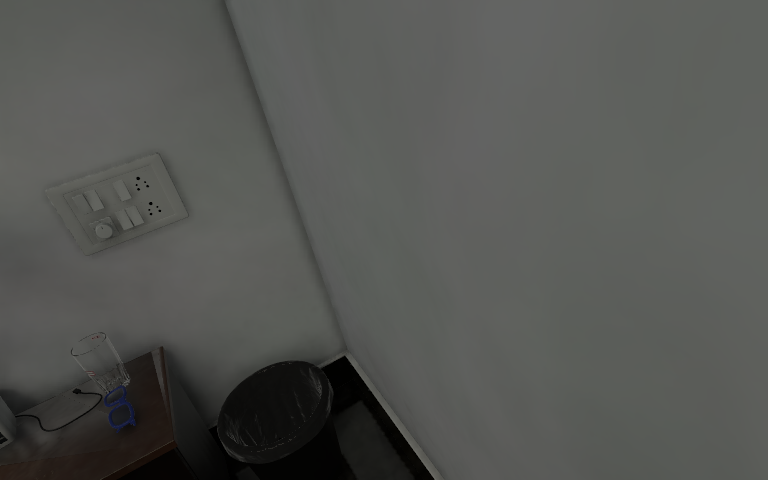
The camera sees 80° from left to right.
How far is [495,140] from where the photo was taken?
1.164ft

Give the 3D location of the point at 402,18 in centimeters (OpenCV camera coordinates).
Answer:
(1.6, -19.2, 39.8)

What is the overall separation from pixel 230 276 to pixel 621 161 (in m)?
1.05

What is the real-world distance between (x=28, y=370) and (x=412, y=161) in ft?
3.41

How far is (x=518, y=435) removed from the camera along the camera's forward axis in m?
0.55

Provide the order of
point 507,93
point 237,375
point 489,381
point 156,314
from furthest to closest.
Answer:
point 237,375 → point 156,314 → point 489,381 → point 507,93

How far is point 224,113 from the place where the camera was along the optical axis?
102.4 cm

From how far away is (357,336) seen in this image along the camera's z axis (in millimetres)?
1188

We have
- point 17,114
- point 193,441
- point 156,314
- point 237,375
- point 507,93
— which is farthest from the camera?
point 237,375

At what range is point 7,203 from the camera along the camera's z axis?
2.944ft

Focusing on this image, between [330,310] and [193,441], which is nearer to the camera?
[193,441]

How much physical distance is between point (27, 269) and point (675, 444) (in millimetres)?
1136

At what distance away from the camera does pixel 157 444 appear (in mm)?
843

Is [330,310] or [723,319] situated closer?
[723,319]

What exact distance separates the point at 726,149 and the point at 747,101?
0.02 metres

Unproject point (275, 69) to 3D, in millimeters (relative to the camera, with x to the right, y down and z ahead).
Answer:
(-195, -307, 825)

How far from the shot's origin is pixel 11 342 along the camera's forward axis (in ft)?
3.22

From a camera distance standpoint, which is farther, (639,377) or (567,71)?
(639,377)

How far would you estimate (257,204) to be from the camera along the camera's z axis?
44.44 inches

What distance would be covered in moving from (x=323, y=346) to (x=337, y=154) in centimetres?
80.1

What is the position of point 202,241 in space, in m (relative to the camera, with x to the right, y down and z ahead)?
(-0.434, 0.004, 1.097)

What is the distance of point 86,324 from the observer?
3.410ft

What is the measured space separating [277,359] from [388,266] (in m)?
0.73
